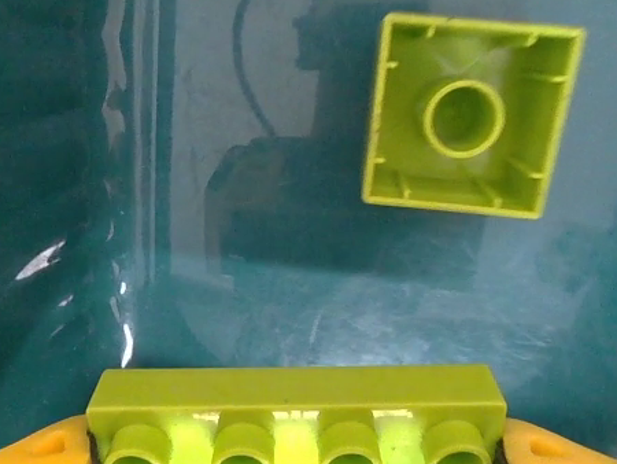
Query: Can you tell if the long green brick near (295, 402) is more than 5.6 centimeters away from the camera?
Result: Yep.
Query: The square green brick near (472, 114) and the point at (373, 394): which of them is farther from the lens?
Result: The square green brick near (472, 114).
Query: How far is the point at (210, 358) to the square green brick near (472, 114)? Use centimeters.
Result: 8.6 centimeters.
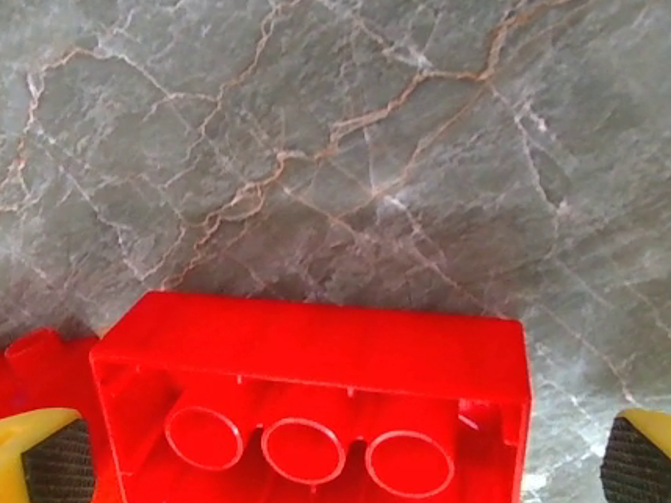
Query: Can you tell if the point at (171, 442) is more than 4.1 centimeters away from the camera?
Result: Yep.
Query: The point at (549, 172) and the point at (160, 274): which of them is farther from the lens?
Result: The point at (160, 274).
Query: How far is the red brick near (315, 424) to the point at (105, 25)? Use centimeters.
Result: 6.8 centimeters.
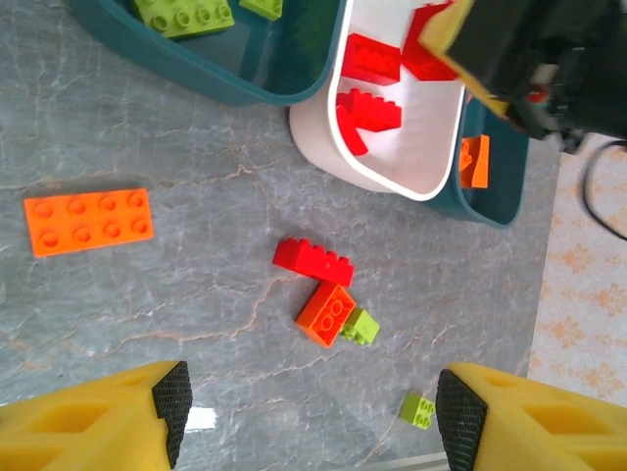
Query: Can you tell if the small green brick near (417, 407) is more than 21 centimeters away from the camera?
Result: Yep.
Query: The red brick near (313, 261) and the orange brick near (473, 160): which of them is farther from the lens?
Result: The orange brick.
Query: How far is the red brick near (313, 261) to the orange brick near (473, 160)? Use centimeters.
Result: 27.8 centimeters.
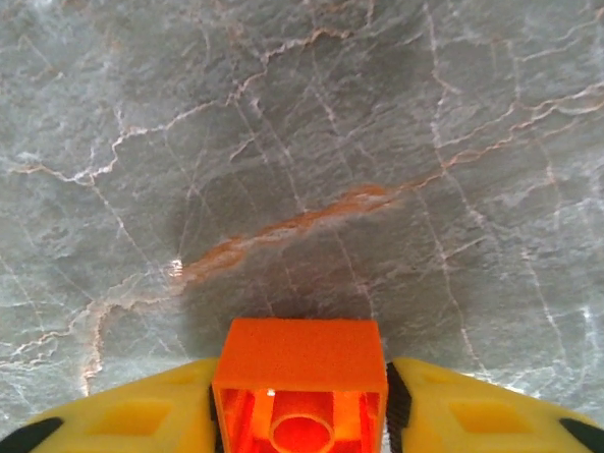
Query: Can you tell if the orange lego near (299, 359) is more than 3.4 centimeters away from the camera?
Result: Yep.
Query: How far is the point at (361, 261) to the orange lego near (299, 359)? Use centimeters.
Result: 2.4 centimeters.
